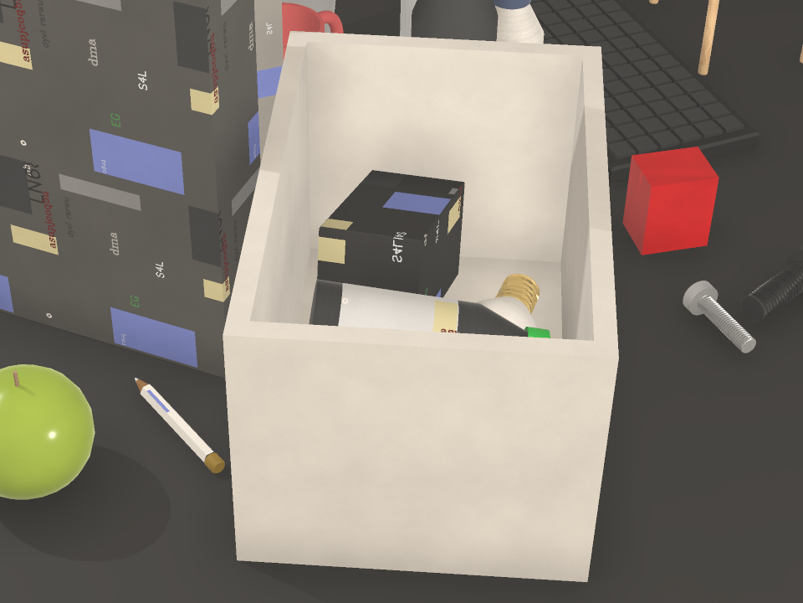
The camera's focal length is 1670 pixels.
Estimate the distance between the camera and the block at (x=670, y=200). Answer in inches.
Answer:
Around 45.4 in.
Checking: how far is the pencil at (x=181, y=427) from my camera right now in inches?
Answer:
Around 40.3 in.
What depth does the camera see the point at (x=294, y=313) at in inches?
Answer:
Around 42.8 in.
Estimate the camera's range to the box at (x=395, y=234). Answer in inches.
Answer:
Around 39.5 in.
